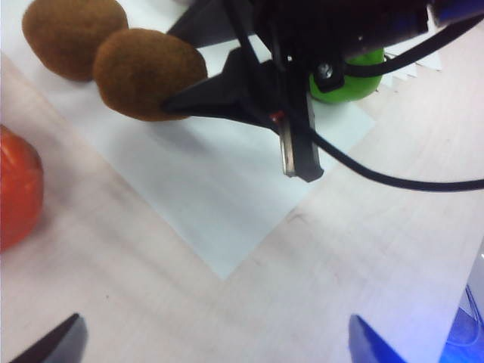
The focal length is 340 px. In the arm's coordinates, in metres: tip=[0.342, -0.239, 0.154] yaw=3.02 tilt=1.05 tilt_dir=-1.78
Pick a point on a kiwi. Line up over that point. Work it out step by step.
Kiwi: pixel (144, 66)
Spot straight below the gripper: (193, 355)
Error right in the picture: about -0.048 m
Error up in the picture: about 0.143 m
Picture right, in the arm's axes = (cos(yaw), sin(yaw)) = (cos(3.02), sin(3.02)) = (-0.993, 0.121)
Picture up, in the arm's axes = (-sin(yaw), cos(yaw)) = (-0.121, -0.993)
Move = error right * picture right + error up * picture up = -0.048 * (-0.993, 0.121) + 0.143 * (-0.121, -0.993) = (0.030, -0.148) m
Goal = tip + move = (0.342, -0.239) + (0.030, -0.148) = (0.372, -0.387) m
Length of the move = sqrt(0.030^2 + (-0.148)^2) = 0.151 m
Lined up before moving (within 0.02 m)? 0.151 >= 0.02, so no
